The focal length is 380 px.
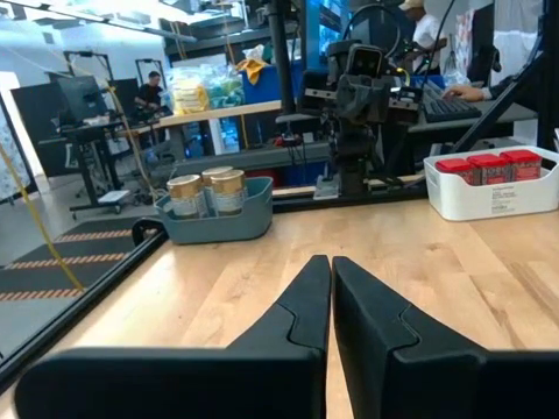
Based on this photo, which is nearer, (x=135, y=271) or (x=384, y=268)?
(x=384, y=268)

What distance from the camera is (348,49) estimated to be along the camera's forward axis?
60.4cm

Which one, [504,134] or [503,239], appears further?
[504,134]

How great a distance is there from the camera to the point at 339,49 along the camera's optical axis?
2.018 ft

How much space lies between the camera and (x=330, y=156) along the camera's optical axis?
0.743 meters

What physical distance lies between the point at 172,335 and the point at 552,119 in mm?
708

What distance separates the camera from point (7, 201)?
17.897ft

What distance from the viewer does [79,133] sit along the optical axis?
3980 millimetres

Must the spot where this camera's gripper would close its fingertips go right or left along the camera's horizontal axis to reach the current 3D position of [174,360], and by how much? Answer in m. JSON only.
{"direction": "left", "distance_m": 0.024}

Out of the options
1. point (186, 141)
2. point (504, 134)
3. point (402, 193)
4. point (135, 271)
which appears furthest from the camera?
point (186, 141)

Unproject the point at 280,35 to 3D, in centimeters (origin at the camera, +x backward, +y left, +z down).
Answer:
(-124.7, -0.3, -57.5)

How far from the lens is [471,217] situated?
0.587m

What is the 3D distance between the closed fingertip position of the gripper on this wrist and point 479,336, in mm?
305

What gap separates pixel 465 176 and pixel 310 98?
0.276m

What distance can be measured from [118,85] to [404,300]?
5.462m

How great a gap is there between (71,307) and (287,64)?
1.021m

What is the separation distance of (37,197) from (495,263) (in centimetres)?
612.4

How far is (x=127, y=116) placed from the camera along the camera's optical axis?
185.64 inches

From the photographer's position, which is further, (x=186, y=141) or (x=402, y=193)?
(x=186, y=141)

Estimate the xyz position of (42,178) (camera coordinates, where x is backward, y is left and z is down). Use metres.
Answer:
(-5.475, 3.373, -0.439)

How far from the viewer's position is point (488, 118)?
66.8cm

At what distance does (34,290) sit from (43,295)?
0.171m

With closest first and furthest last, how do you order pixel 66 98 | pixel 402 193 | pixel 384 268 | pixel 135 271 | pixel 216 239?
pixel 384 268
pixel 135 271
pixel 216 239
pixel 402 193
pixel 66 98

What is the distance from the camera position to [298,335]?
62 millimetres

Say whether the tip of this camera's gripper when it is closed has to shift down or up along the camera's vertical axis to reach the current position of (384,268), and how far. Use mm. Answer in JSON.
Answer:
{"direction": "down", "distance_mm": 58}

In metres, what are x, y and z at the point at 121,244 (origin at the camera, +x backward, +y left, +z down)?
(-3.268, 1.345, 0.304)

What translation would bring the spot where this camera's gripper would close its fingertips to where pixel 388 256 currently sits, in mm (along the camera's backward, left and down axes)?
(-415, -139, 46)
